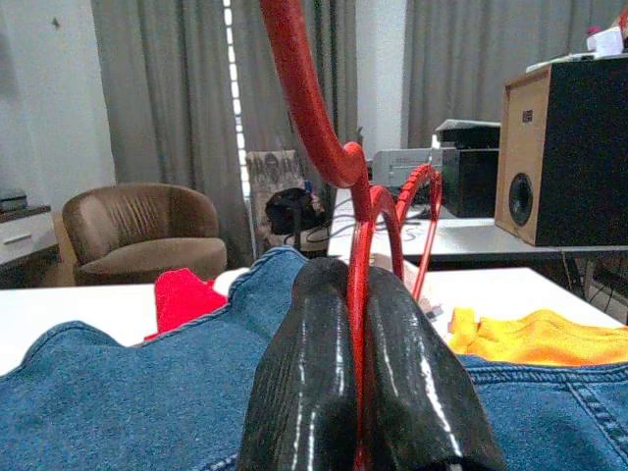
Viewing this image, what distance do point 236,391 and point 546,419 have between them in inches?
6.17

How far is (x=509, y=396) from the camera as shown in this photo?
214 millimetres

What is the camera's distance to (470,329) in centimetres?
44.6

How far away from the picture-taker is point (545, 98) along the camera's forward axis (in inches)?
30.32

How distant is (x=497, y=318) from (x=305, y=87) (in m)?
0.505

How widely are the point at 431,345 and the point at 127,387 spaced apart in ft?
0.554

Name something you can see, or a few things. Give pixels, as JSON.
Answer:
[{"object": "black speaker", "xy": [569, 146]}, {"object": "brown armchair", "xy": [148, 231]}]

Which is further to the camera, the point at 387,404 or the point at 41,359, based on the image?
the point at 41,359

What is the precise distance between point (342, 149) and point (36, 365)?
0.677 feet

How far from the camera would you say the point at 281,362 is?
0.212ft

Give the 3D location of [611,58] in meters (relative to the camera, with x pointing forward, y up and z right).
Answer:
(0.728, 0.326, 0.543)

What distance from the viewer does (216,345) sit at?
0.219 meters

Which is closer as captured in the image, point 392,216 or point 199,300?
point 392,216

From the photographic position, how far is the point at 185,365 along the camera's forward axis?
20.1 centimetres

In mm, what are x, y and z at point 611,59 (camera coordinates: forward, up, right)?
(728, 324, 543)

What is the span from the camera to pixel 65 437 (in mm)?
158

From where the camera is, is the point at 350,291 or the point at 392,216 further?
the point at 392,216

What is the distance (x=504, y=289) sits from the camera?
0.594m
